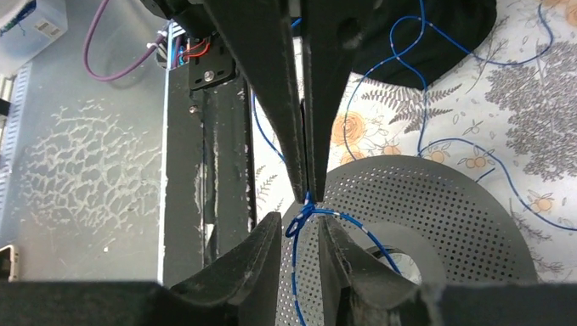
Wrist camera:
Please report how much more distance separates the camera from the spot at (19, 239) than from the spot at (547, 195). [mm] Roughly is fine. Answer in JSON.
Answer: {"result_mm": 277}
Tell me how far into the scene the pale labelled box seen at (23, 21) sits, measured from the camera. [mm] Roughly is fine. Answer in JSON.
Answer: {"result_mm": 668}
In terms of distance from the camera, does the spot at (547, 255) exceed the spot at (385, 53)? Answer in JSON.
Answer: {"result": false}
the camera and the spot at (480, 11) more than 800 millimeters apart? Answer in JSON.
Answer: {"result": false}
Which is the more distant of the spot at (329, 244) and the spot at (519, 226)? Answer in JSON.
Answer: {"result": "spot at (519, 226)"}
Between the pale labelled box seen at (23, 21) and the spot at (519, 226), what's the distance in mm? Roughly is fine. Answer in JSON.
Answer: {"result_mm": 815}
